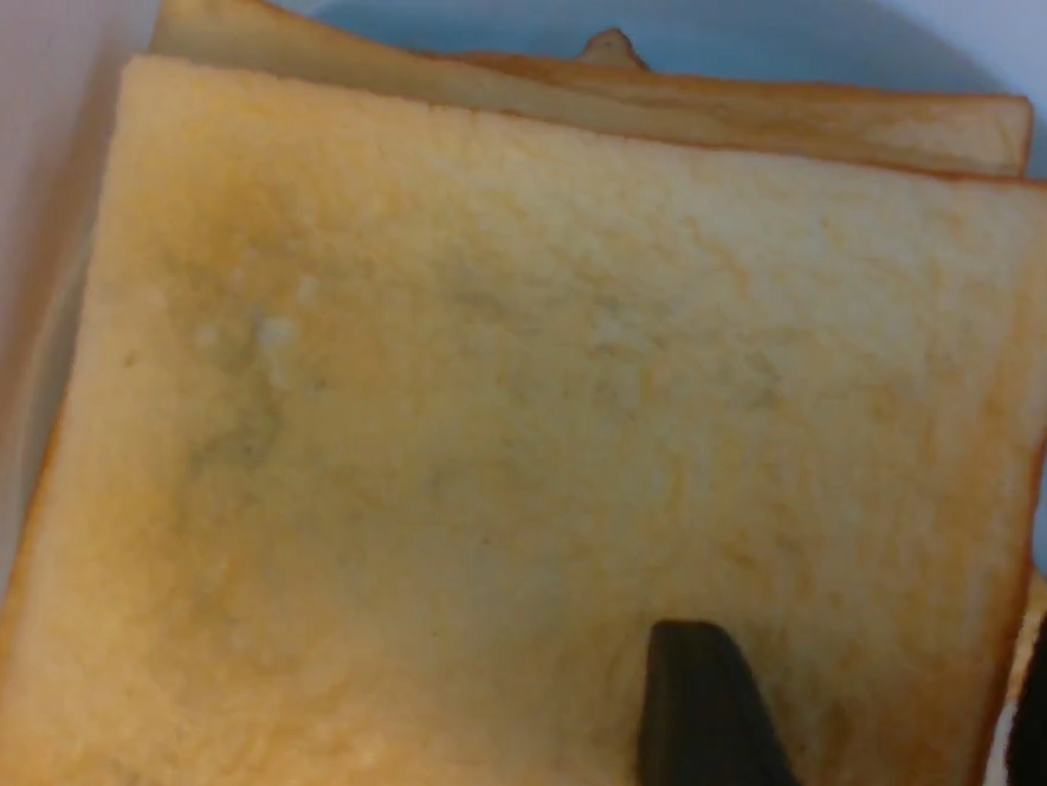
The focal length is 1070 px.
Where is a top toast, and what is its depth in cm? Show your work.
Position in the image: (525, 414)
Edges: (63, 409), (1030, 546)
Apparent span = √((1030 - 63)² + (546 - 409)²) = 977 px
Physical span ≈ 10.7 cm
Depth = focal length × physical span / apparent span = 1070 × 10.7 / 977 = 11.7 cm
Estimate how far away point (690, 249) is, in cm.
11.8
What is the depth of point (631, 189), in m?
0.119
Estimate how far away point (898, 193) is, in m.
0.115
